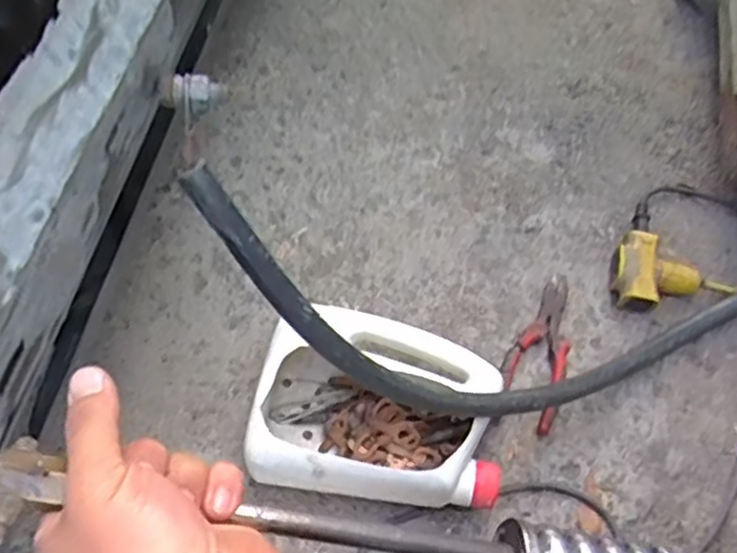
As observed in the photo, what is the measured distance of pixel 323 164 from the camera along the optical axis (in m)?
0.888

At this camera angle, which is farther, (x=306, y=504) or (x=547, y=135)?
(x=547, y=135)

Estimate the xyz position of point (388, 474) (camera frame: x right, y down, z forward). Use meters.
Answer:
(0.017, 0.171, 0.625)

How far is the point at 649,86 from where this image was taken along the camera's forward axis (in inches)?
37.31

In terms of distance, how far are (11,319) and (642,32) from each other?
3.007 ft

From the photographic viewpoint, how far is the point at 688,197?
0.858 metres

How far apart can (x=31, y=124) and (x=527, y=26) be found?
813mm

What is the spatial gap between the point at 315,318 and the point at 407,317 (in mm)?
275

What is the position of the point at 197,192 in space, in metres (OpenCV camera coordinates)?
(-0.113, -0.055, 0.477)

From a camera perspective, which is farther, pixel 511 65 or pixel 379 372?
pixel 511 65

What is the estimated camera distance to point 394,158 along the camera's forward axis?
2.914 ft

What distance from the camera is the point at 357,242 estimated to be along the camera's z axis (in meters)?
0.835

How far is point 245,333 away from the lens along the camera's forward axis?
2.530 feet

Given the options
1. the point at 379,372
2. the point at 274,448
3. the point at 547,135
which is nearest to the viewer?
the point at 379,372

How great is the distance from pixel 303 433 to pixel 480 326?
22.4cm

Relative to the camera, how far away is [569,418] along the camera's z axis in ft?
2.412

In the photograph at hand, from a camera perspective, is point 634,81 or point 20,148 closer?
point 20,148

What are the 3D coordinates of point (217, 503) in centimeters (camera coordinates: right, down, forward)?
(-7.0, 10.6, 33.7)

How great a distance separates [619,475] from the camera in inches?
27.83

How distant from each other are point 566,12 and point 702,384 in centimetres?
55.6

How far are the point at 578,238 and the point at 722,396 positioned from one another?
0.225 metres

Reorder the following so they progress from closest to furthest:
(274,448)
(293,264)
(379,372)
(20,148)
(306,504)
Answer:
(20,148) < (379,372) < (274,448) < (306,504) < (293,264)

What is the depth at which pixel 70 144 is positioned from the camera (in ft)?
1.180
